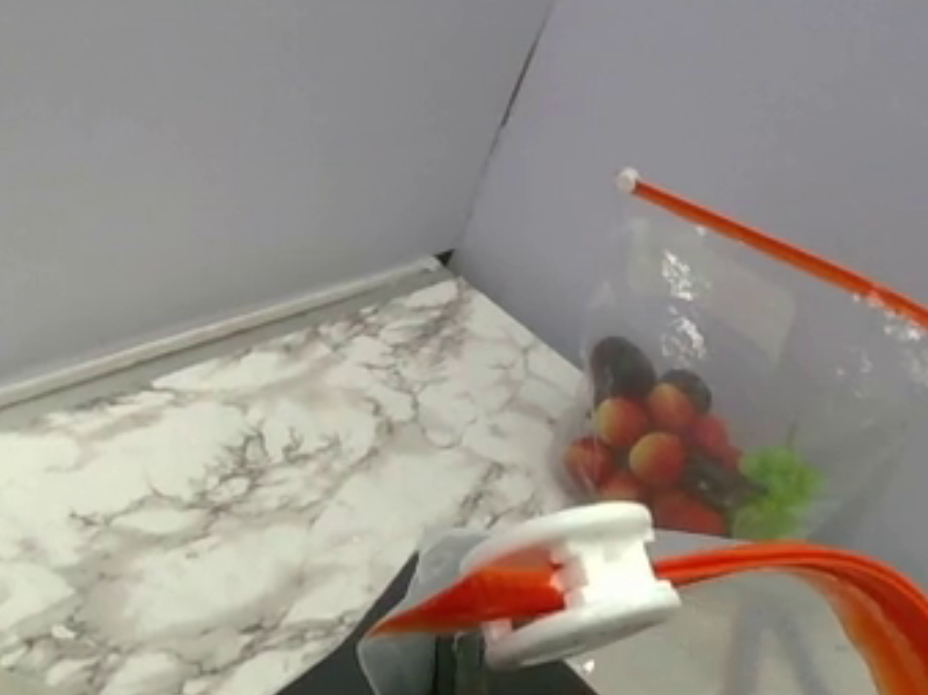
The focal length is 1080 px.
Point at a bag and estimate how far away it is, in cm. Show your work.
Pixel: (759, 370)
Edge pixels: (587, 325), (885, 463)
Apparent size = sqrt((885 - 587)**2 + (463 - 325)**2) = 328 px
Physical size ~ 23.5 cm
Depth = focal length * physical size / apparent size = 1080 * 23.5 / 328 = 77.4 cm
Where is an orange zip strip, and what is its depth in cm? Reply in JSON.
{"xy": [633, 184], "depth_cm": 76.7}
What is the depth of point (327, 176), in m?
0.81
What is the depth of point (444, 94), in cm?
85.8
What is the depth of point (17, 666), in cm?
53.0
